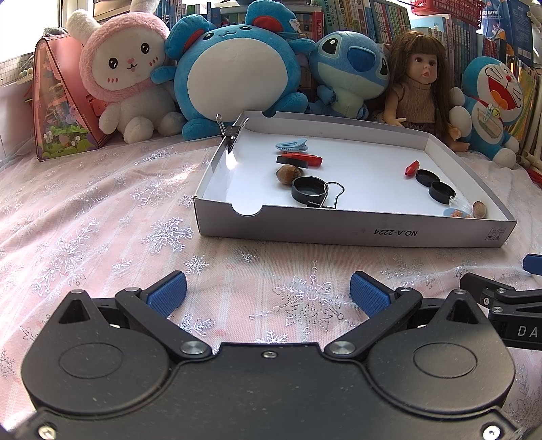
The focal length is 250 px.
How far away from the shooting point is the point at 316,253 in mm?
174

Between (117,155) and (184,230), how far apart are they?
23.3 centimetres

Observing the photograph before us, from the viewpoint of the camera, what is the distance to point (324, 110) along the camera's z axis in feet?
1.258

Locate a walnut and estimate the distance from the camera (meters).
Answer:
(288, 174), 0.235 meters

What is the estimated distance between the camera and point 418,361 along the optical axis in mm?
47

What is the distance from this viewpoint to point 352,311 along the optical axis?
0.447ft

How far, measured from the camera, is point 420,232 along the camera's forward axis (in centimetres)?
16.8

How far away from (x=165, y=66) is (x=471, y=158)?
56.1 centimetres

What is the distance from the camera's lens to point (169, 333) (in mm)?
64

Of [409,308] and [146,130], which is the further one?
[146,130]

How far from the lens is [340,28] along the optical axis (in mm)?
428

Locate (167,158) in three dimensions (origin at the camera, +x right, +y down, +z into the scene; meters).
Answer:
(-0.123, -0.066, 0.282)

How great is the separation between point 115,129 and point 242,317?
1.344 feet

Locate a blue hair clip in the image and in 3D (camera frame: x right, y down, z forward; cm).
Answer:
[292, 146], at (2.7, -8.0, 29.3)

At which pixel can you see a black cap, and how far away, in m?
(307, 190), 0.229 m

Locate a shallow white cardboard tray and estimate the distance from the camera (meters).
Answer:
(356,234), 0.173 meters

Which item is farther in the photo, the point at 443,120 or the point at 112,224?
the point at 443,120

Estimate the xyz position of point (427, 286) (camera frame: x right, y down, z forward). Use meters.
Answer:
(0.111, 0.052, 0.148)

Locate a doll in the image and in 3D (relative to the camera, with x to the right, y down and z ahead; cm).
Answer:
[418, 81], at (26.7, -23.6, 35.0)

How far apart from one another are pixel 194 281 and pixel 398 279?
13.7cm

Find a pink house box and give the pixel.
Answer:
(58, 112)

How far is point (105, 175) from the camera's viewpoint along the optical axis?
0.273 m

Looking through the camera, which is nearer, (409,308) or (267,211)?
(409,308)
